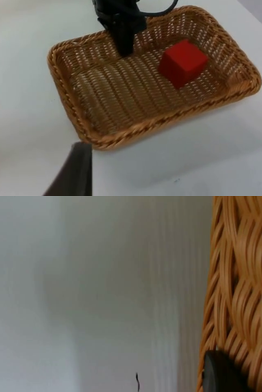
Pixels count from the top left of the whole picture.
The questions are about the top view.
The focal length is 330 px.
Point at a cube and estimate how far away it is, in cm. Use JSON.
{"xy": [182, 62], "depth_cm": 55.7}
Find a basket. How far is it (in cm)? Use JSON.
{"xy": [94, 136], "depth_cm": 46.4}
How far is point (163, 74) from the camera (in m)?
0.60
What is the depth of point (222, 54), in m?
0.59
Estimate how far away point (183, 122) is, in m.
0.57
